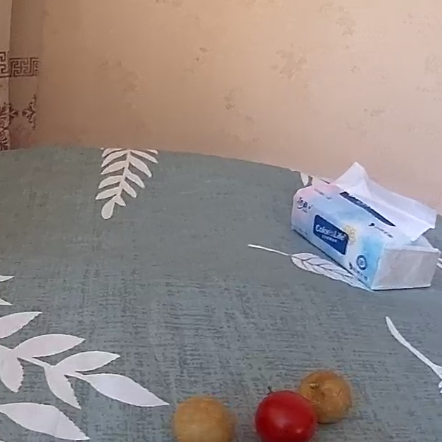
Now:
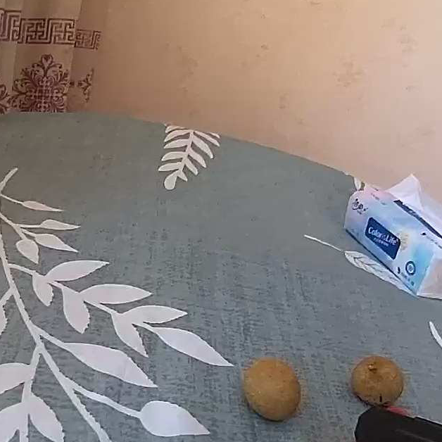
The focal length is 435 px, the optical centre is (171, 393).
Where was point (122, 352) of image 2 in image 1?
[55, 407]
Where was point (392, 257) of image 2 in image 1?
[342, 253]
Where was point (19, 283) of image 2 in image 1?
out of view
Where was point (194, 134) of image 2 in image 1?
[131, 154]
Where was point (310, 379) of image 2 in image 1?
[251, 406]
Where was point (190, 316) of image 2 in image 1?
[123, 358]
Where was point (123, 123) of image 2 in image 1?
[59, 154]
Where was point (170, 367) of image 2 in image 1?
[102, 416]
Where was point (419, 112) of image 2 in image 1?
[368, 92]
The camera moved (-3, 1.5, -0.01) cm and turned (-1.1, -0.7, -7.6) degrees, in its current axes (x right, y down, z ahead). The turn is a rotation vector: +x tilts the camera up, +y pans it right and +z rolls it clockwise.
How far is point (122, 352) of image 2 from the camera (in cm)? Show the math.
Same point in image 1: (55, 407)
Lens distortion: small
Without the rotation = (55, 407) rotated by (1.1, 0.7, 7.6) degrees = (60, 384)
Shift in x = 60 − 122 = -62 px
Pixels from centre = 60 − 171 = -111 px
Depth = (focal length × move right − pixels from centre × move ahead) / shift = (435 × (-3) − (-111) × (-0.01)) / (-62) = (-1305 − 1.11) / (-62) = -1306.11 / (-62) = 21.1 cm
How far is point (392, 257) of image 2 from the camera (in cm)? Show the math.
Same point in image 1: (342, 253)
Lens distortion: too large to triangulate
Depth by eye ≈ 34.1 cm
